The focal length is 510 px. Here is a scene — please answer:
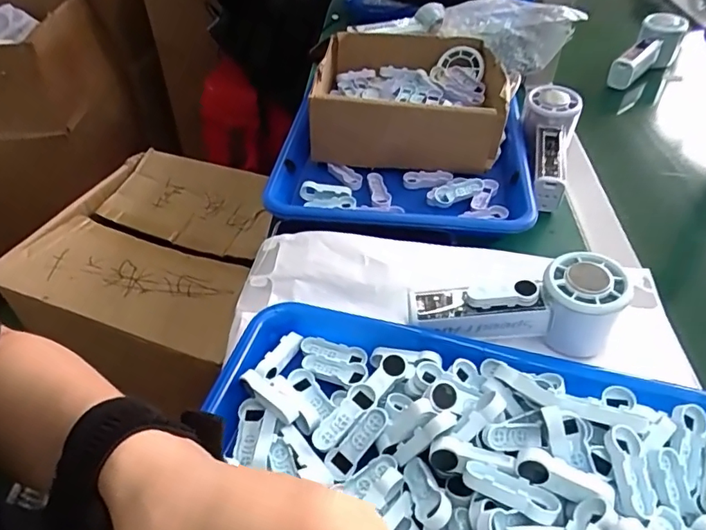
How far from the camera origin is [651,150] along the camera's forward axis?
2.717ft

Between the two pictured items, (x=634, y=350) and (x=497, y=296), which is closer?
(x=497, y=296)

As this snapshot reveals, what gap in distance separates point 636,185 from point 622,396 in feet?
2.228

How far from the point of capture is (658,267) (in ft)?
3.203

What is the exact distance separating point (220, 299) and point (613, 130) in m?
0.660

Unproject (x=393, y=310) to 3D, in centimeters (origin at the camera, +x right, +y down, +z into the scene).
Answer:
(3.3, 3.7, 41.8)

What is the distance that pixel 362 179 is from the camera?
52.9 centimetres

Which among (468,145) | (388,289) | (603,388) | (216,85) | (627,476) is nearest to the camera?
(627,476)

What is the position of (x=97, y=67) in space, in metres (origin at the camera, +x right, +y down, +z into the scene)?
(-0.718, -0.556, 1.445)

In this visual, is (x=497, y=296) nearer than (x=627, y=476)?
No

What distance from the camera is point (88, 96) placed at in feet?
4.786

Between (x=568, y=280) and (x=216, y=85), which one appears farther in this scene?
(x=216, y=85)

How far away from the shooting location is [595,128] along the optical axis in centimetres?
82.0

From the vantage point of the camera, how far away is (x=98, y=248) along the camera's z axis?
796mm

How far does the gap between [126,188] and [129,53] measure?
72.1 cm

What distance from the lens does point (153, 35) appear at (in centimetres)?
139.9

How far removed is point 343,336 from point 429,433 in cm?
10.7

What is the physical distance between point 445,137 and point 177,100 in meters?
1.195

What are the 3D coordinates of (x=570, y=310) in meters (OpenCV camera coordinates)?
(0.153, 0.032, 0.362)

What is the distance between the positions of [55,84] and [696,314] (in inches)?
64.24

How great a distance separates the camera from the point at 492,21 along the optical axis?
68.0cm

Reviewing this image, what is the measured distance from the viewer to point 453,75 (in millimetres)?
627

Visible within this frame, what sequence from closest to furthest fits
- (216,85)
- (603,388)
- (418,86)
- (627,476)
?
(627,476) < (603,388) < (418,86) < (216,85)
